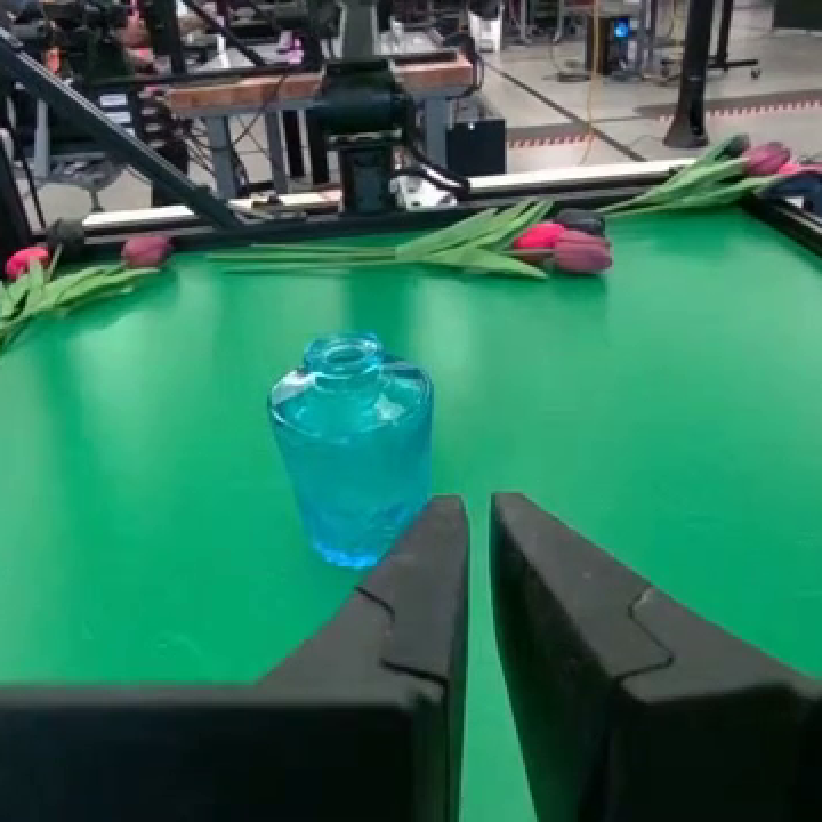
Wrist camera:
Q: Are my fingertips within 370 mm of the blue vase? (Y/N)
A: Y
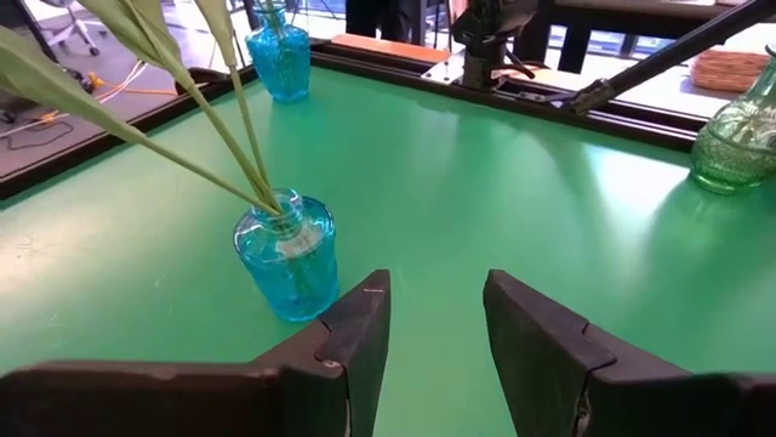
Q: Are my fingertips within 400 mm of the blue vase @ (284,243)? (Y/N)
A: Y
